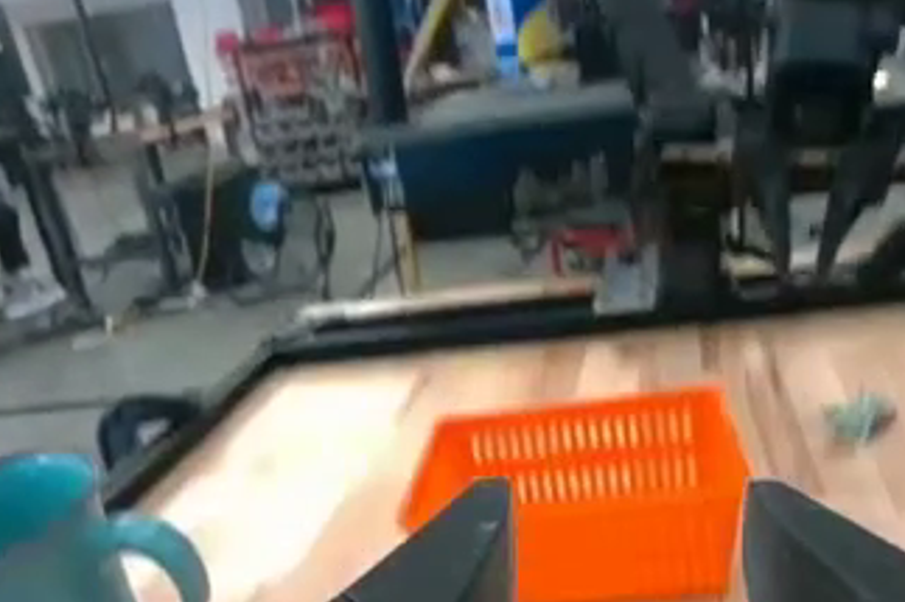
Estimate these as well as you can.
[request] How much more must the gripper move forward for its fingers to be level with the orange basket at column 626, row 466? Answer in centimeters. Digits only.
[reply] 33.6
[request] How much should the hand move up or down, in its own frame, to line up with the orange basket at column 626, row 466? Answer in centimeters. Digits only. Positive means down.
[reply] 16.0
